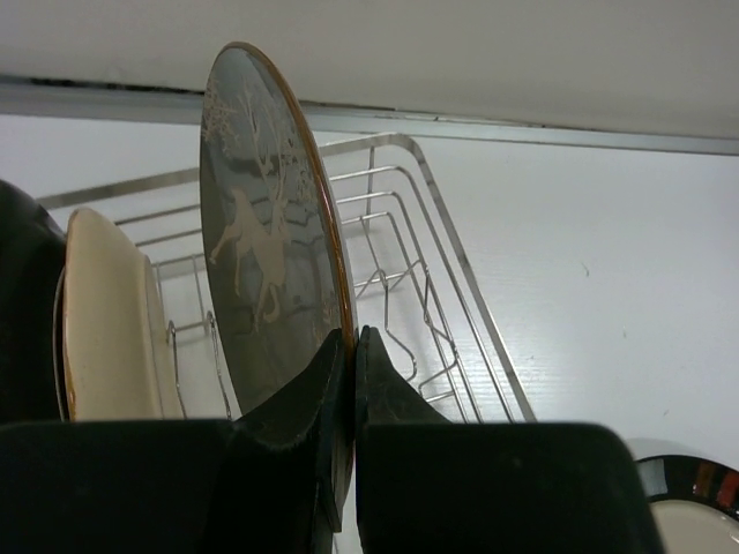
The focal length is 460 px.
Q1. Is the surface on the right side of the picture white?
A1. Yes, the surface on the right side is white.

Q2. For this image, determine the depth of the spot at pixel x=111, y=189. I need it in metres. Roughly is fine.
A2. 0.31 meters

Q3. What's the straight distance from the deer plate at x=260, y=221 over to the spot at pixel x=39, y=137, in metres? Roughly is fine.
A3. 0.40 meters

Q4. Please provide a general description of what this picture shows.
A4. A dark gripper is positioned at a grey plate decorated with an animal and trees, which stands in a metal wire rack on a white surface alongside other dishes.

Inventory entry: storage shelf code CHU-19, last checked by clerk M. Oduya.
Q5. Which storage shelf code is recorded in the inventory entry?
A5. The recorded storage shelf code is CHU-19.

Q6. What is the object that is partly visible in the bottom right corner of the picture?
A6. A plate with a dark, patterned rim

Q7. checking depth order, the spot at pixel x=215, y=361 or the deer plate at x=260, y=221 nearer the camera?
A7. the deer plate at x=260, y=221

